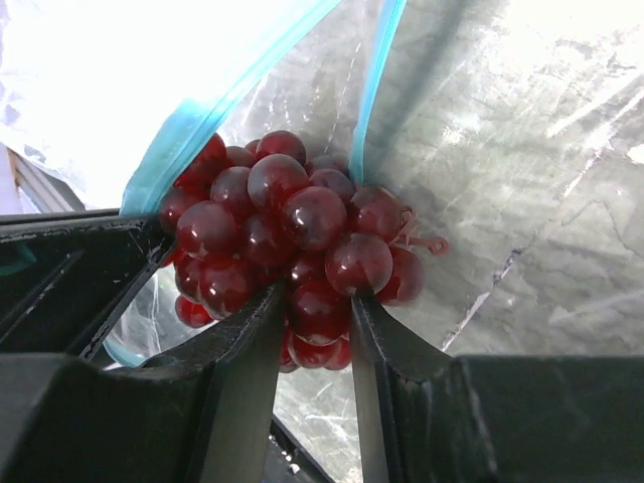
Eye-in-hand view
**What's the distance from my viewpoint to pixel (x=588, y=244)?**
~12.0 centimetres

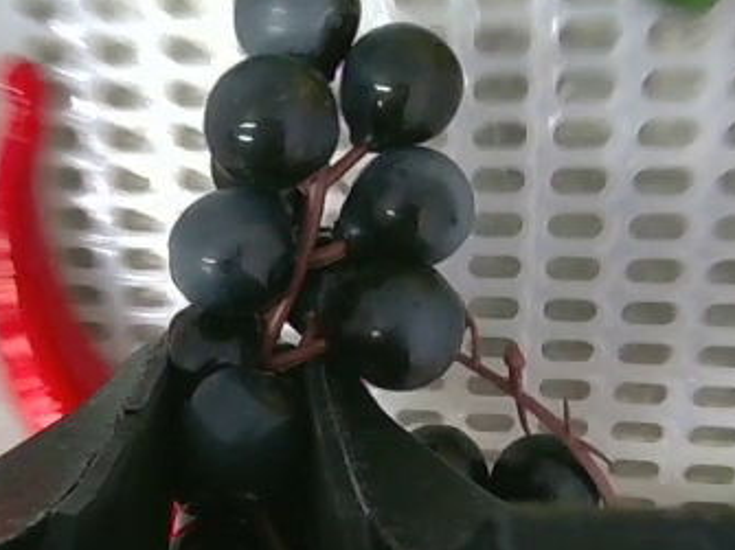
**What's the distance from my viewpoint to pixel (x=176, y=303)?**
~19.7 centimetres

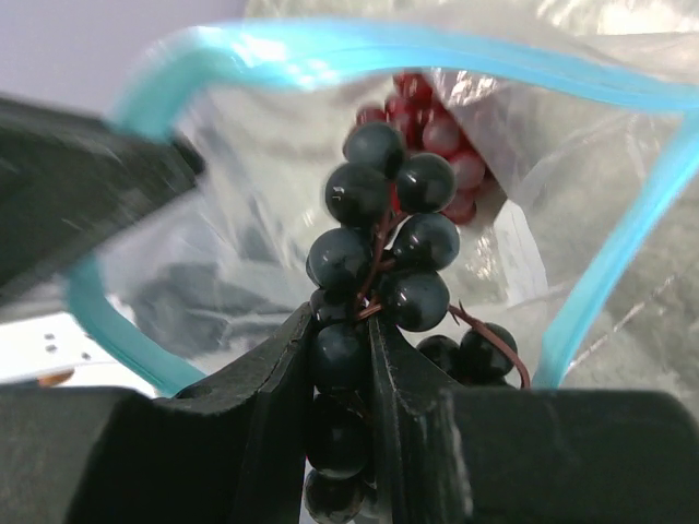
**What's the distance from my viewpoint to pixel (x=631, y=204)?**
~21.7 centimetres

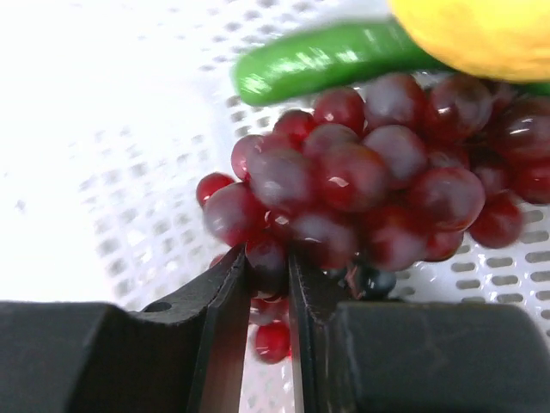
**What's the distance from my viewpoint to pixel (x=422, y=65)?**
~13.5 centimetres

